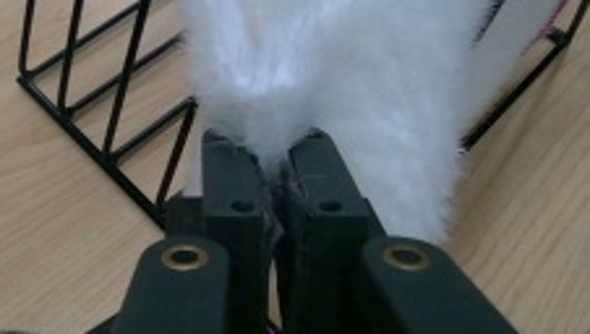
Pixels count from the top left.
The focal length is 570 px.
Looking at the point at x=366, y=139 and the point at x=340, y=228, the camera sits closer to the point at x=340, y=228.
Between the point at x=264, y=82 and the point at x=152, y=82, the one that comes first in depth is the point at x=264, y=82.
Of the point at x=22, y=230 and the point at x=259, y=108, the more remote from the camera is the point at x=22, y=230.
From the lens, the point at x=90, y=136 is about 8.9 in away.
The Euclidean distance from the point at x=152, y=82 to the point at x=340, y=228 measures 7.4 in.
